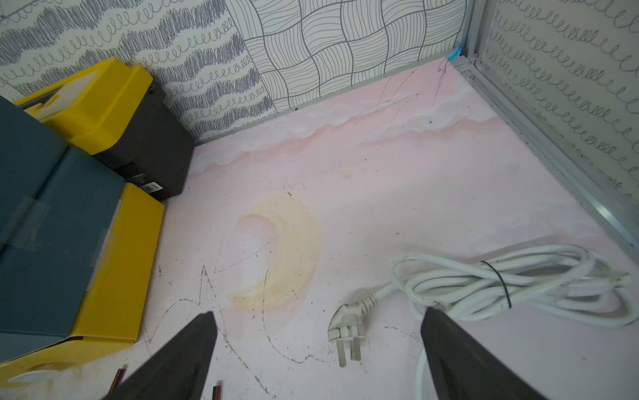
additional distance the point at <294, 232> beyond the point at <538, 337> ... 12.2 centimetres
farther target (the point at <575, 336>, the point at <169, 75>) ... the point at <169, 75>
the point at <532, 31> z distance from camera ... 31.6 centimetres
